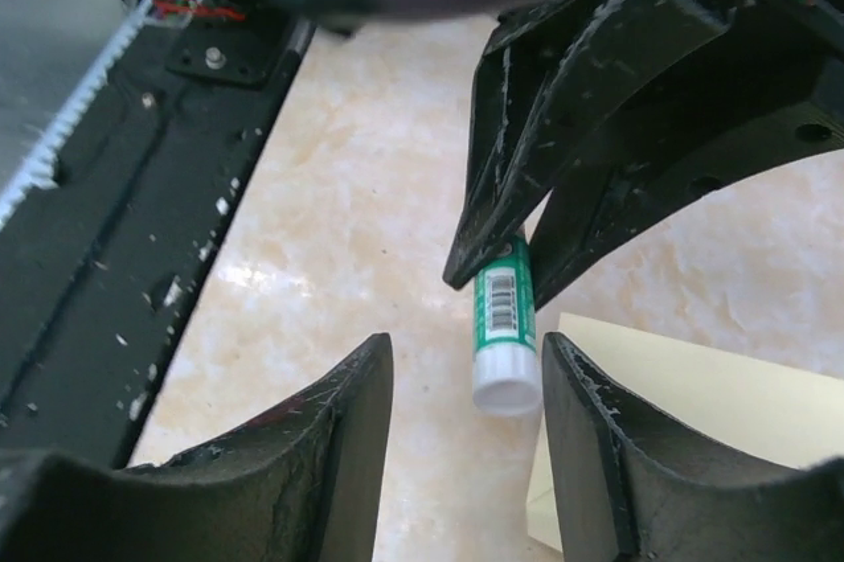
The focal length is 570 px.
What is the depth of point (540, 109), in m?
0.144
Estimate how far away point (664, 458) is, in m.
0.075
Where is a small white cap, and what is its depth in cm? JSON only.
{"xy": [508, 370], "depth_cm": 15.7}
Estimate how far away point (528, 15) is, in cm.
16.6
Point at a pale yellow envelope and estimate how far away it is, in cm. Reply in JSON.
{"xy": [797, 417], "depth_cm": 31.6}
